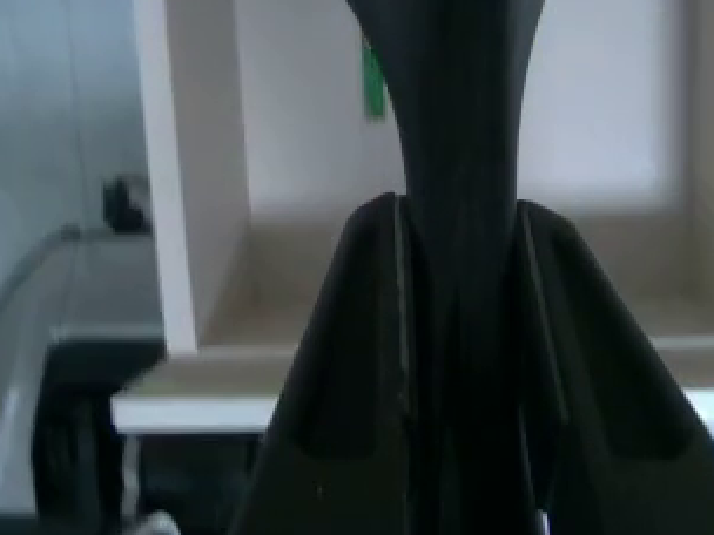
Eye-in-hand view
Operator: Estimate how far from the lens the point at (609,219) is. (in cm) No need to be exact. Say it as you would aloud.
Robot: fifty-five centimetres
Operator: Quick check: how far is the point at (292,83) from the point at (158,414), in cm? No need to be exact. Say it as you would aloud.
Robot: twenty-seven centimetres
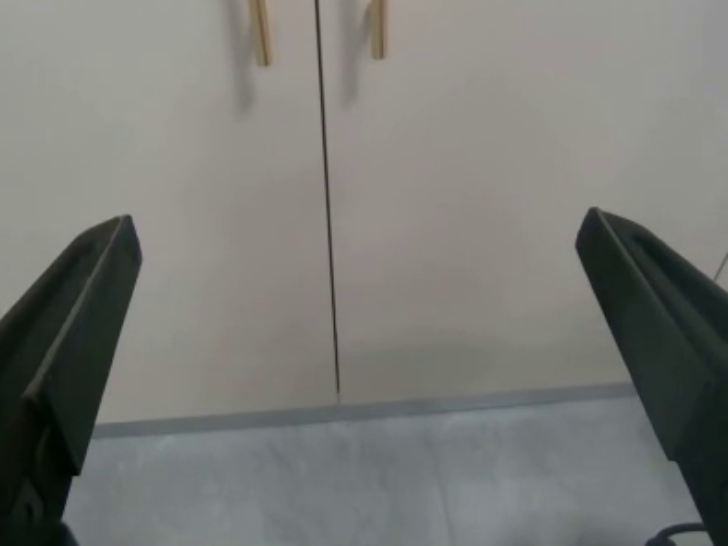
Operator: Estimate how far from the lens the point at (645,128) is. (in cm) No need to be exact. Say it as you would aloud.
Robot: fifty-one centimetres
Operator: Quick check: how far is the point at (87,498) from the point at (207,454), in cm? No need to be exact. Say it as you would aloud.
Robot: fifteen centimetres
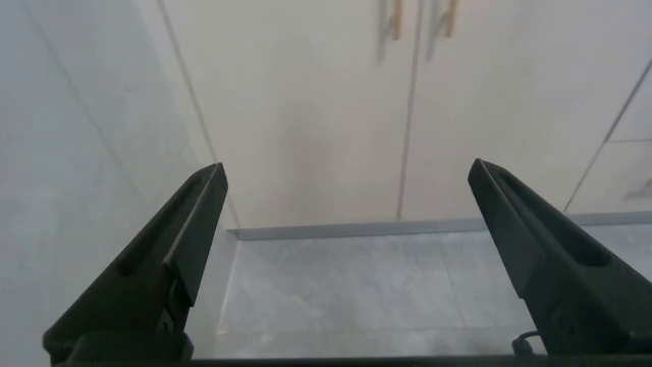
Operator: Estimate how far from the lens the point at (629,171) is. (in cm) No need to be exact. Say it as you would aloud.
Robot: seventy-five centimetres
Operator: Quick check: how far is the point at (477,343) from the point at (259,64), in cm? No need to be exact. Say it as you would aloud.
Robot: seventy-one centimetres
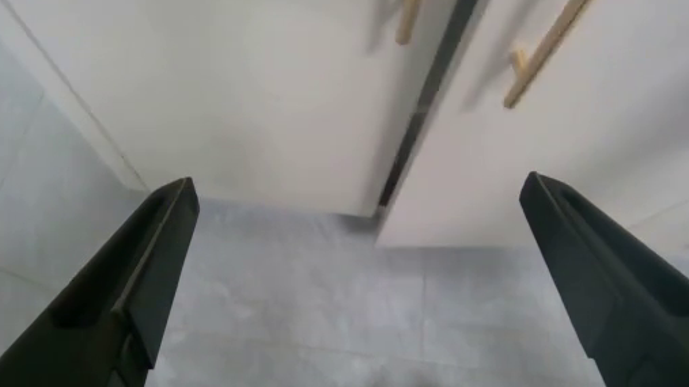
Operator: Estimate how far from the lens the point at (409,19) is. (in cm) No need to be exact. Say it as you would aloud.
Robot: thirty-four centimetres
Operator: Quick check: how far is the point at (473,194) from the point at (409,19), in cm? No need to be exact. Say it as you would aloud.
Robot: thirty-six centimetres
